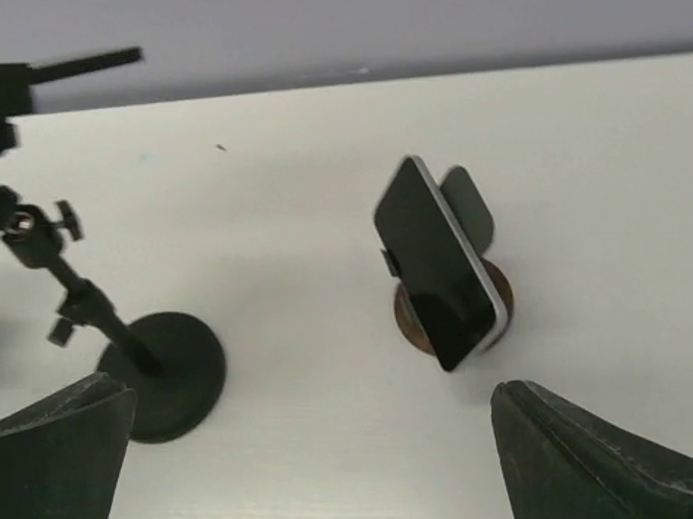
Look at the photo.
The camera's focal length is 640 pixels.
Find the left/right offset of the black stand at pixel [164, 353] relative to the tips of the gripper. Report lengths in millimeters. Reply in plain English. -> The left-right offset of the black stand at pixel [164, 353] with respect to the end effector is 127 millimeters to the left.
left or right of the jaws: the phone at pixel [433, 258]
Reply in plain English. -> For alignment with the phone at pixel [433, 258], the direction of travel is right.
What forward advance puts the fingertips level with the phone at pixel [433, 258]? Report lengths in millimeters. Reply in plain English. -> Along where the gripper points, the separation between its tips and the phone at pixel [433, 258] is 216 millimeters.
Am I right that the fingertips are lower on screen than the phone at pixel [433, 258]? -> Yes.
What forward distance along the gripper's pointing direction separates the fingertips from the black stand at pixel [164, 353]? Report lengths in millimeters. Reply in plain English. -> In the pointing direction, the distance still to close between the jaws and the black stand at pixel [164, 353] is 220 millimeters.
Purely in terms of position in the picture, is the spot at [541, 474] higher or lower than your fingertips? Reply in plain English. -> In the picture, the spot at [541, 474] appears lower than the fingertips.
